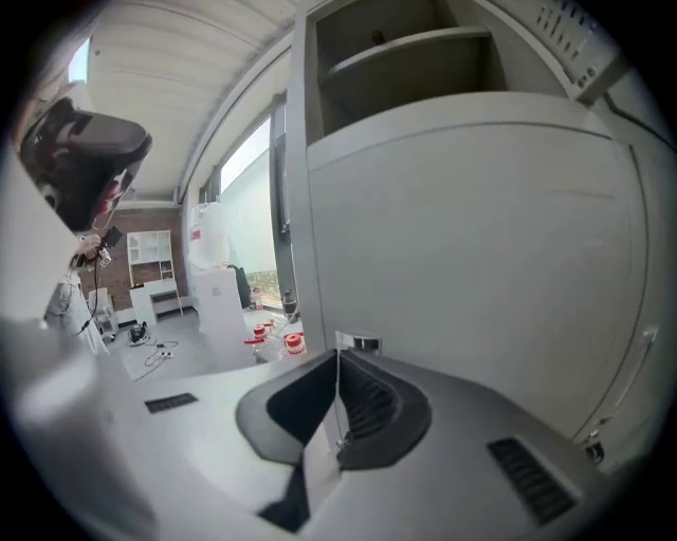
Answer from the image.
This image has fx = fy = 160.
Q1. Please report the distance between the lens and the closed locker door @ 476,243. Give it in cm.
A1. 7.2 centimetres

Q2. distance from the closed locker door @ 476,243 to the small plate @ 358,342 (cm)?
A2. 11.4 centimetres

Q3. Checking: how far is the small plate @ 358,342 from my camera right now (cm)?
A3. 13.0 centimetres

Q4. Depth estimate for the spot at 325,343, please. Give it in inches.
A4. 5.7 inches

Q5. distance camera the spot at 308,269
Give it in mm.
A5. 139 millimetres

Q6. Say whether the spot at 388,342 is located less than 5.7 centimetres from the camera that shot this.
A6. nope

